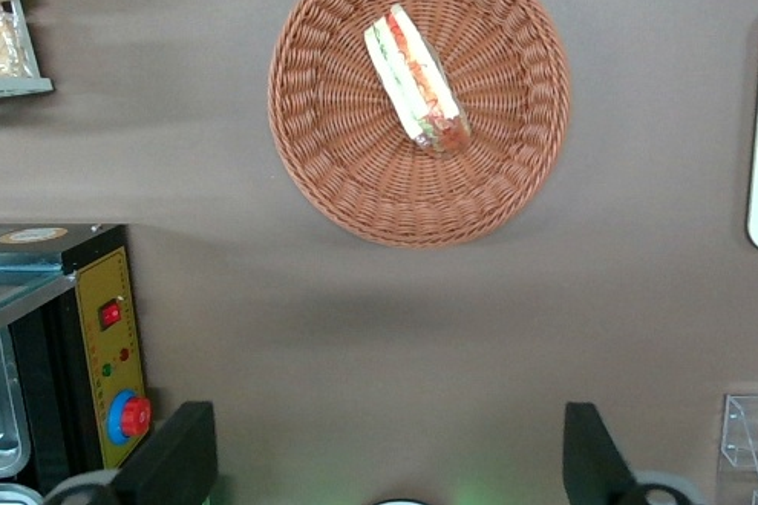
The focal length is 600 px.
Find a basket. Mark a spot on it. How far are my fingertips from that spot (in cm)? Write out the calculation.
Where the fingertips would meet: at (395, 412), depth ~ 16.3 cm
Basket: at (328, 178), depth ~ 61.9 cm
Ahead = object depth - fingertip depth = 61.9 - 16.3 = 45.6 cm
Right of the fingertips ~ -10.3 cm
Down from the fingertips ~ -9.8 cm
Distance = sqrt(ahead**2 + right**2 + down**2) = sqrt(45.6**2 + (-10.3)**2 + (-9.8)**2) = 47.8 cm
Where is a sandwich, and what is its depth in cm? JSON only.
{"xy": [417, 80], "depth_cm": 52.6}
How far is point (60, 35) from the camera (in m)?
0.619
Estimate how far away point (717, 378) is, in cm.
70.6
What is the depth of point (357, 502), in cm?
75.2
